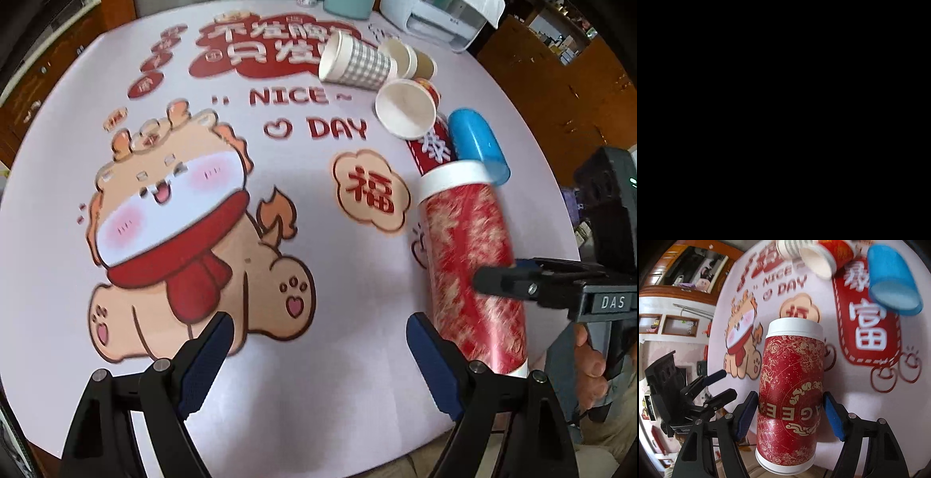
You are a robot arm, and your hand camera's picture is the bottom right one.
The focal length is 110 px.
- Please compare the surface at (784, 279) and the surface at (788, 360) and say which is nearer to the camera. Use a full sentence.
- Comparing the surface at (784, 279) with the surface at (788, 360), the nearer to the camera is the surface at (788, 360).
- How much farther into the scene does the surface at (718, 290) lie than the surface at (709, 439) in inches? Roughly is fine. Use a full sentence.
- Along the optical axis, the surface at (718, 290) is offset behind the surface at (709, 439) by 37 inches.
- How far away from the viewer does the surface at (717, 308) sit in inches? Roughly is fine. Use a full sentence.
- The z-distance from the camera to the surface at (717, 308) is 19 inches.
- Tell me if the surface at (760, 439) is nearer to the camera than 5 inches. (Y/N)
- Y
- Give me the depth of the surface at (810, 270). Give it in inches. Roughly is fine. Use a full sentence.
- As far as I can tell, the surface at (810, 270) is 6 inches from the camera.
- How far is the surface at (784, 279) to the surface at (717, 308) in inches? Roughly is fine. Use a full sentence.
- As the crow flies, the surface at (784, 279) to the surface at (717, 308) is 20 inches.
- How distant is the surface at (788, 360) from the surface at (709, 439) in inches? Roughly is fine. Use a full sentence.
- The estimated distance from the surface at (788, 360) to the surface at (709, 439) is 4 inches.
